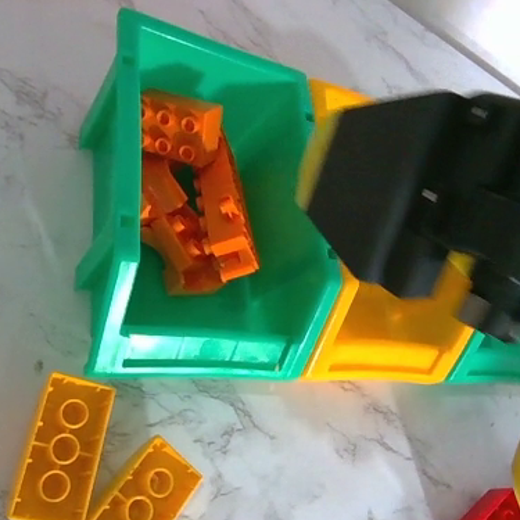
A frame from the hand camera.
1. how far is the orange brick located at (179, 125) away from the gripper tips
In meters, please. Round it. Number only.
0.24
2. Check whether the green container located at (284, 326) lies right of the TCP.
Yes.
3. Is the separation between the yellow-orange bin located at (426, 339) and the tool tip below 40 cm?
Yes.
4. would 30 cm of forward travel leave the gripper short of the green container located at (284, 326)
No.
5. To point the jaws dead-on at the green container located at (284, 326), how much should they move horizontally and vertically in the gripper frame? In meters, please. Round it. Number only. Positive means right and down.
(0.02, 0.10)
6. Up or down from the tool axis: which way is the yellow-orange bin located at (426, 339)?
down
